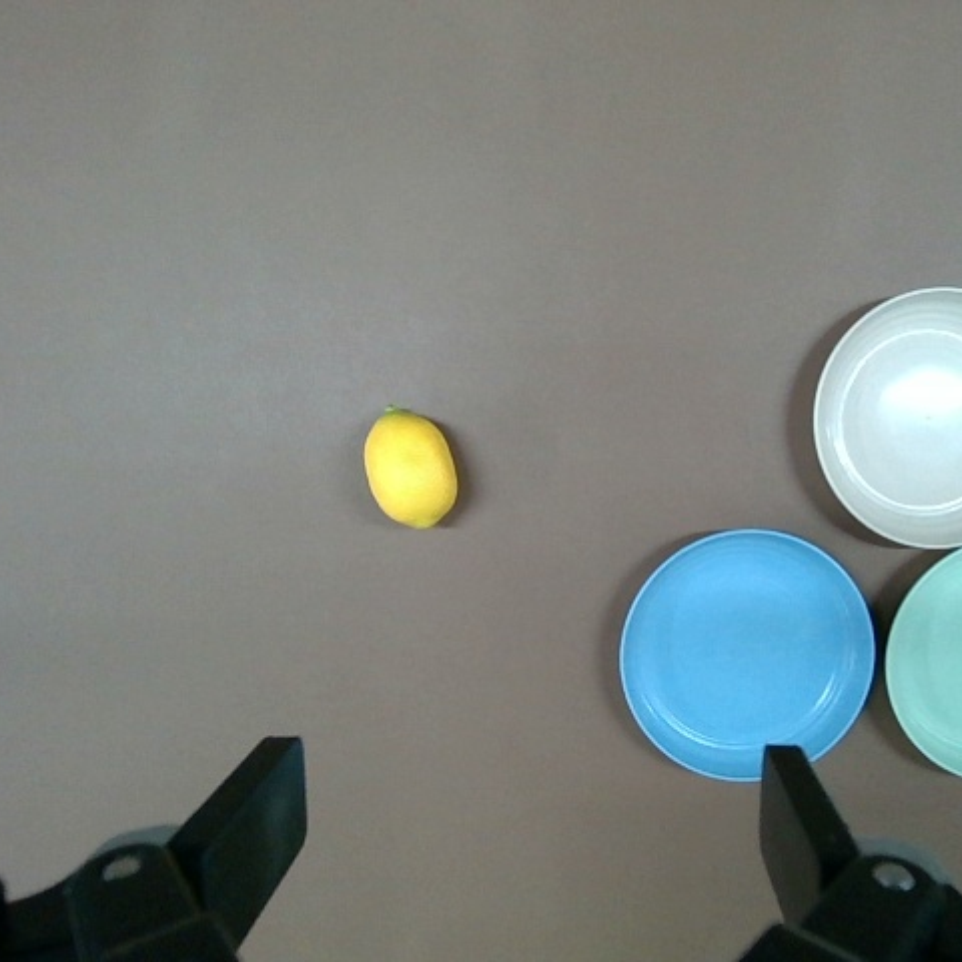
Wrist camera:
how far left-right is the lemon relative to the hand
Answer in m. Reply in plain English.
Just about 0.112 m left.
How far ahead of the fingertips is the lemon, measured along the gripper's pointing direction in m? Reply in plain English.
It's 0.385 m.
